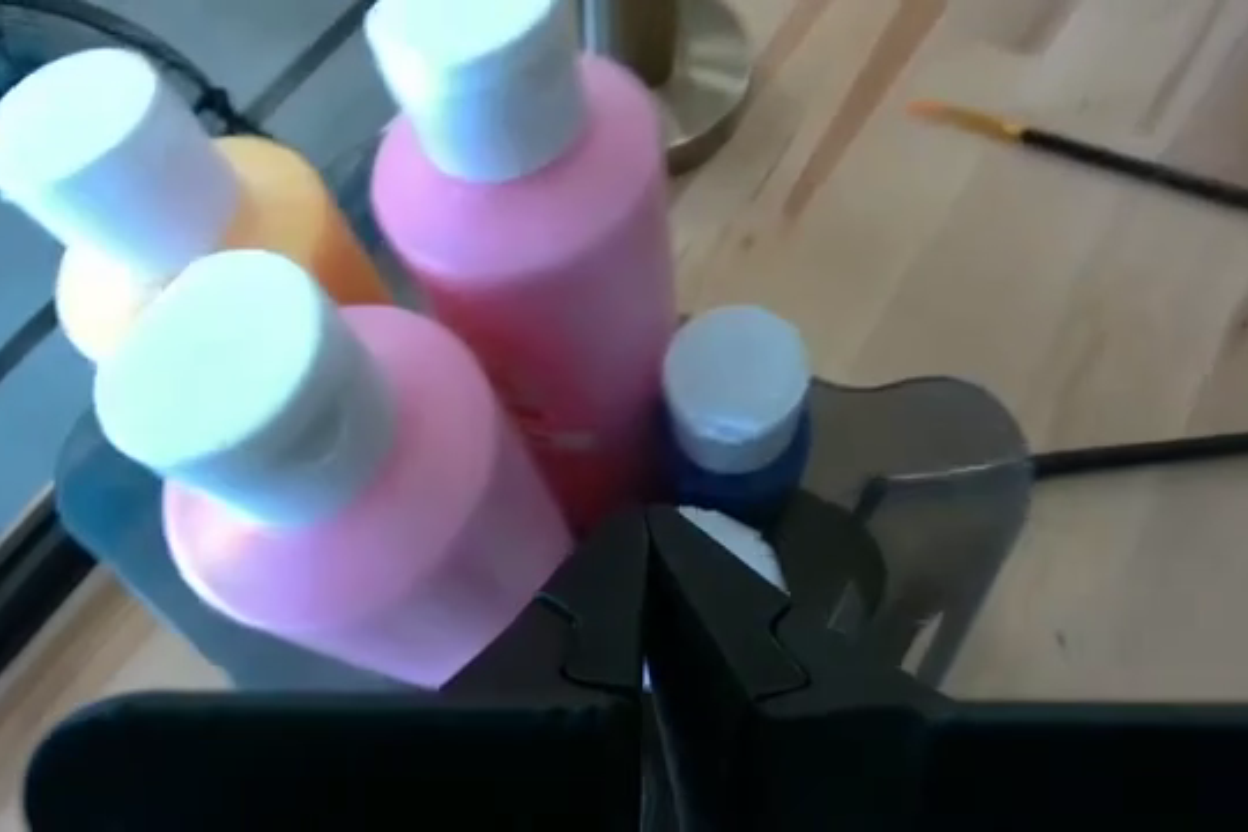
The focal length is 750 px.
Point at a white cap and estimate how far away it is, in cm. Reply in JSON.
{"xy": [241, 394], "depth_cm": 7.8}
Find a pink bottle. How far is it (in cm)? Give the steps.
Location: (366, 528)
Opposite edges: (210, 605), (445, 331)
Size in the image = √((445 - 210)² + (605 - 331)²) = 361 px
Real size ≈ 4.8 cm
Depth = focal length · real size / size in the image = 750 · 4.8 / 361 = 10.0 cm
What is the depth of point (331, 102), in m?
1.664
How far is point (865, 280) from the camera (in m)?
0.258
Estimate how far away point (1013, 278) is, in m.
0.248
